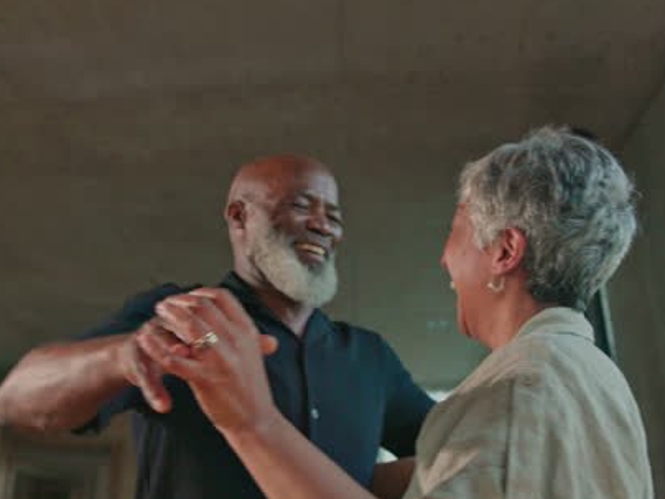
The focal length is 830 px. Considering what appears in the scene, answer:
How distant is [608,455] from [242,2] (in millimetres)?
2372

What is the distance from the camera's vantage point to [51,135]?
3.61 metres

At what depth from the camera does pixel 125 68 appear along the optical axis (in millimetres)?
3174

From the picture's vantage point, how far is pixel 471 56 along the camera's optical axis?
3.12 metres

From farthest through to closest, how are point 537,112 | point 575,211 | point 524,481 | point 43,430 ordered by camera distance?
1. point 537,112
2. point 43,430
3. point 575,211
4. point 524,481

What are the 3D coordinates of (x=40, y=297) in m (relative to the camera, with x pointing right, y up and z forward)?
(-2.00, -0.33, 5.62)

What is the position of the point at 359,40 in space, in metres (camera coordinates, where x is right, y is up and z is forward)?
(0.10, 0.76, 3.02)

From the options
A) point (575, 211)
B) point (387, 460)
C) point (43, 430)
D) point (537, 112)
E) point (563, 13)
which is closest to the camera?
point (575, 211)

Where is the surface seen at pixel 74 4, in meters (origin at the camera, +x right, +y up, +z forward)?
(-0.88, 0.84, 2.82)

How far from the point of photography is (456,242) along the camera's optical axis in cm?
107

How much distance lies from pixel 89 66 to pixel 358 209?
162 centimetres

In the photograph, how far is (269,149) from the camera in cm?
376

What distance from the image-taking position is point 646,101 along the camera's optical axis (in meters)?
3.38

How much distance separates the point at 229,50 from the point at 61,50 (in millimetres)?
620

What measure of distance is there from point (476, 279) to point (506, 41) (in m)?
2.22

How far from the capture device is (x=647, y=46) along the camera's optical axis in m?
3.06

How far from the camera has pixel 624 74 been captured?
323 centimetres

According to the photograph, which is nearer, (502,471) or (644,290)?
(502,471)

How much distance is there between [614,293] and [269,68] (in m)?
1.94

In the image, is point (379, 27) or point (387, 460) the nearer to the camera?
point (387, 460)

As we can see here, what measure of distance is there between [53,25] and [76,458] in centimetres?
741

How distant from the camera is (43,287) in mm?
5436

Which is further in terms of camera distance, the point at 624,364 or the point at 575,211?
the point at 624,364
